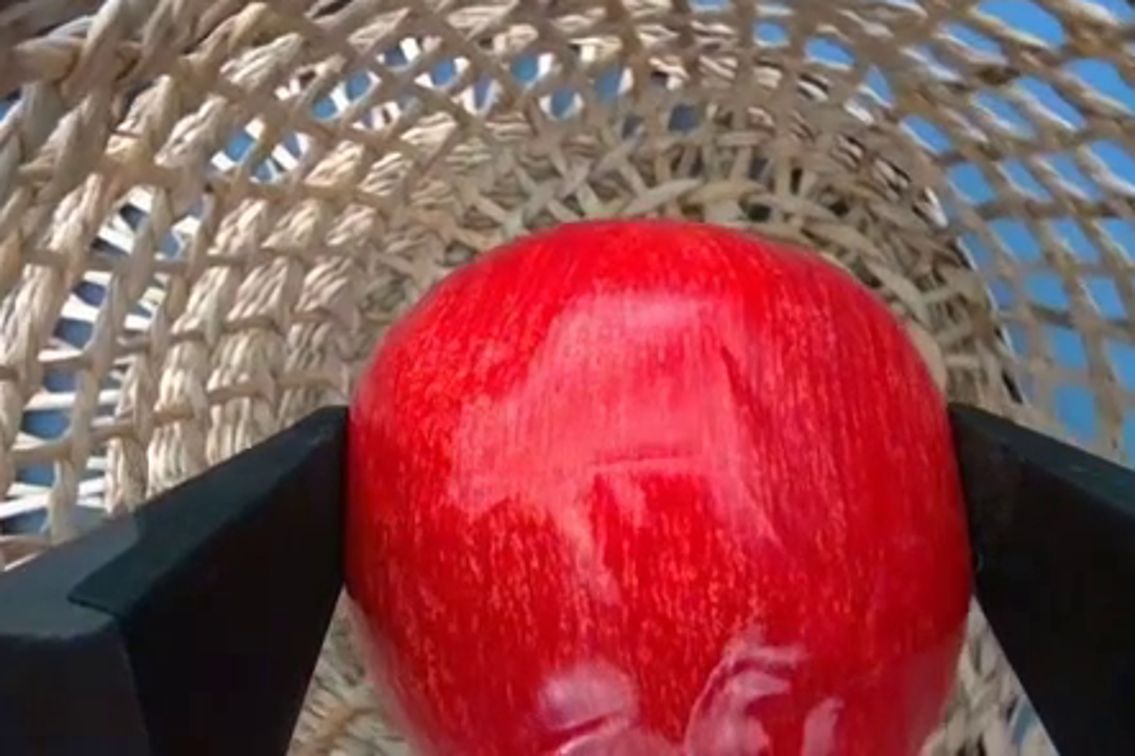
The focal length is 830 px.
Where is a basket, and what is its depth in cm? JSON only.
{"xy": [977, 60], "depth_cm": 23.0}
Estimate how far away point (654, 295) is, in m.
0.090
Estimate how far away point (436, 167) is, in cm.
29.7
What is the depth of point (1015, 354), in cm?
28.5
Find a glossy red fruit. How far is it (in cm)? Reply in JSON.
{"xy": [657, 534], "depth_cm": 7.8}
